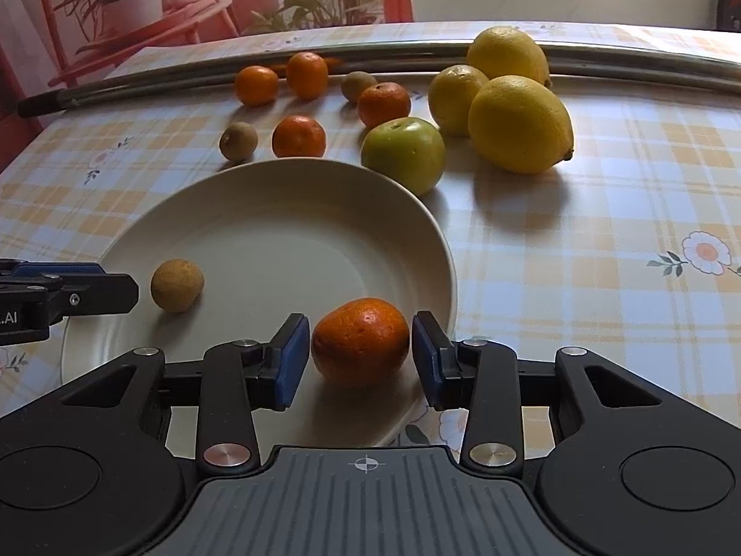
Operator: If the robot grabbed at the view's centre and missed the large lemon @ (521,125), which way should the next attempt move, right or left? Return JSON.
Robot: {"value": "right"}
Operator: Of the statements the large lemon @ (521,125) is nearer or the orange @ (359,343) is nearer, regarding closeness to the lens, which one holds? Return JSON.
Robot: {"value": "the orange is nearer"}
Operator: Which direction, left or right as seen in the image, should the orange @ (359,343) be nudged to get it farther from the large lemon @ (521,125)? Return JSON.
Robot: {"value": "left"}
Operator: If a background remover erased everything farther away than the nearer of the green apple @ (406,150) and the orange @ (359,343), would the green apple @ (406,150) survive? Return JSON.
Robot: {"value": "no"}
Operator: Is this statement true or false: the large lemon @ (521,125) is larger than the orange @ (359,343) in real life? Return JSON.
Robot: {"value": "true"}
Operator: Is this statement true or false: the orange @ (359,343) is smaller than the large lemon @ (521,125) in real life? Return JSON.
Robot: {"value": "true"}
